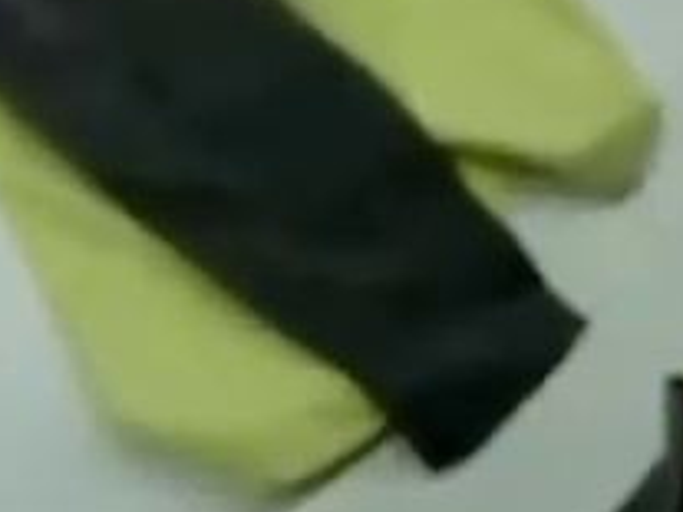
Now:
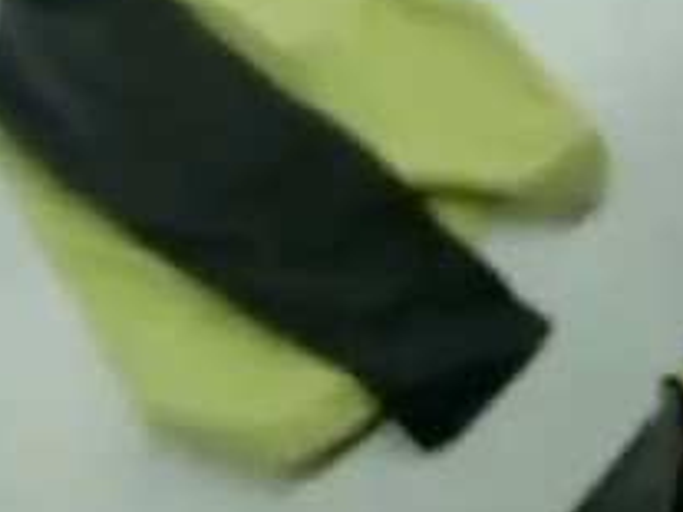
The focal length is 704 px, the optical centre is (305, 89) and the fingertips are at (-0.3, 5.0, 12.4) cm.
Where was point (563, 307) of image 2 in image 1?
[599, 303]
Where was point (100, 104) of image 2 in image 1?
[74, 13]
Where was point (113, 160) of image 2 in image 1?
[85, 84]
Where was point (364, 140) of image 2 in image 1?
[386, 83]
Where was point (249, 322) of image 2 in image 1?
[235, 303]
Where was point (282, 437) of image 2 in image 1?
[271, 451]
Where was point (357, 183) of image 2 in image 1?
[376, 136]
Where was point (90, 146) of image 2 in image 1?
[58, 65]
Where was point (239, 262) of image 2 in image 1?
[227, 227]
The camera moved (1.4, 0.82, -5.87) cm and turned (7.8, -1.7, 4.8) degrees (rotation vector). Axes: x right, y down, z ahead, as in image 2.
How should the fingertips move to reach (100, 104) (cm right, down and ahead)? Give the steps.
Match in image 1: (74, 13)
Lens distortion: small
Without the rotation = (74, 13) rotated by (-7.8, 1.7, -4.8) degrees = (96, 128)
Shift in y = 128 − 104 = 24 px
Pixels from centre = 128 − 89 = 39 px
Depth = (focal length × move down − pixels from centre × move ahead) ÷ shift = (704 × 0.82 − 39 × (-5.87)) ÷ 24 = (577.28 − (-228.93)) ÷ 24 = 806.21 ÷ 24 = 33.6 cm
Right of the camera ≈ -10.1 cm
Down from the camera ≈ 0.7 cm
From the fingertips = (right, down, depth) − fingertips = (-10.1, 0.7, 33.6) − (-0.3, 5.0, 12.4) = (-9.8, -4.3, 21.2) cm
If I closed now, would that point be between the fingertips? no
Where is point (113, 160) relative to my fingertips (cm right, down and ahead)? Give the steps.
Match in image 1: (85, 84)
Lens distortion: small
Without the rotation = (85, 84) rotated by (-7.8, 1.7, -4.8) degrees = (110, 198)
Shift in y = 198 − 160 = 38 px
Pixels from centre = 198 − 89 = 109 px
Depth = (focal length × move down − pixels from centre × move ahead) ÷ shift = (704 × 0.82 − 109 × (-5.87)) ÷ 38 = (577.28 − (-639.83)) ÷ 38 = 1217.11 ÷ 38 = 32.0 cm
Right of the camera ≈ -9.0 cm
Down from the camera ≈ 3.3 cm
From the fingertips = (right, down, depth) − fingertips = (-9.0, 3.3, 32.0) − (-0.3, 5.0, 12.4) = (-8.7, -1.7, 19.6) cm
If I closed now, would that point be between the fingertips? no
